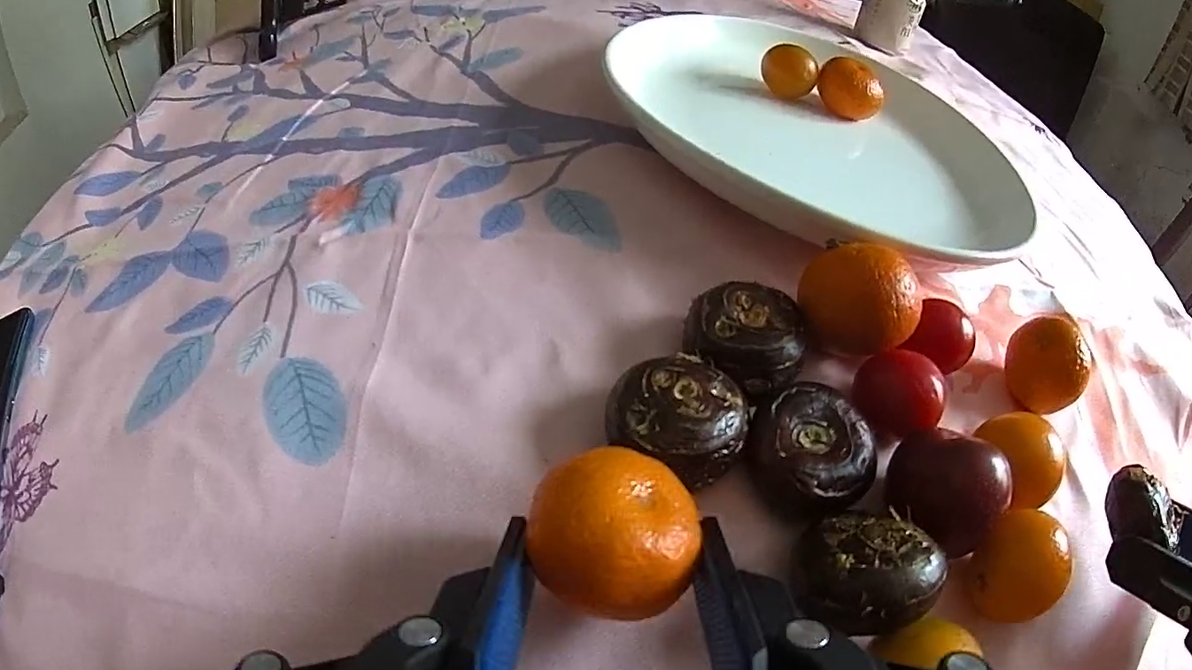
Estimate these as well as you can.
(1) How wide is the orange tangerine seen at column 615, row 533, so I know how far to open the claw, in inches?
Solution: Around 1.4 inches across.
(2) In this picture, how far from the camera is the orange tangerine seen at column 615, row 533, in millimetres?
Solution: Maybe 98 millimetres.
